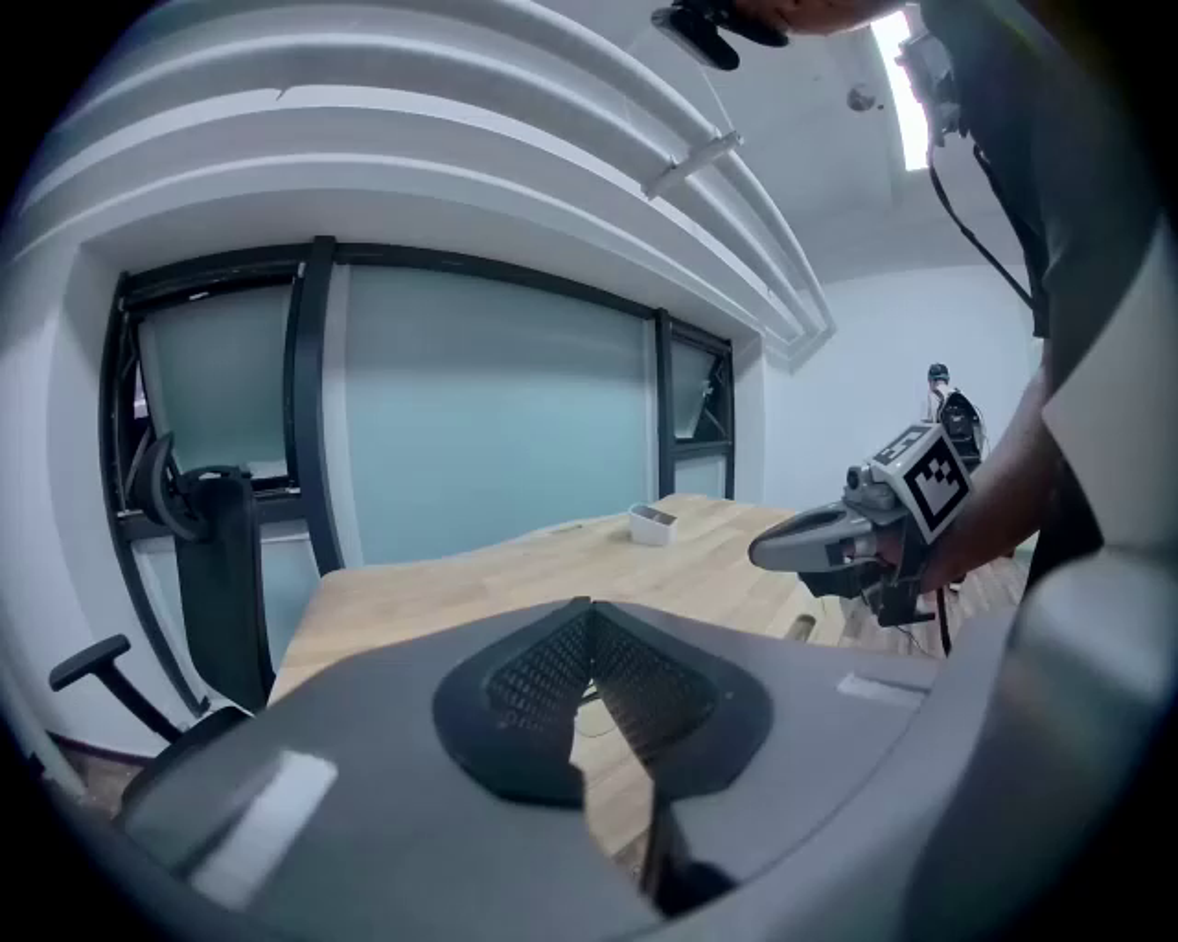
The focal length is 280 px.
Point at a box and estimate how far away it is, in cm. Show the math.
Pixel: (654, 523)
Edge pixels: (628, 525), (674, 525)
Apparent size = 674 - 628 = 46 px
True size ≈ 12.9 cm
Depth = focal length * true size / apparent size = 280 * 12.9 / 46 = 78.5 cm
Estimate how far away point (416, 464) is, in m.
0.989
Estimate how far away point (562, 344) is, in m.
1.366
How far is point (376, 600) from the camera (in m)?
0.460
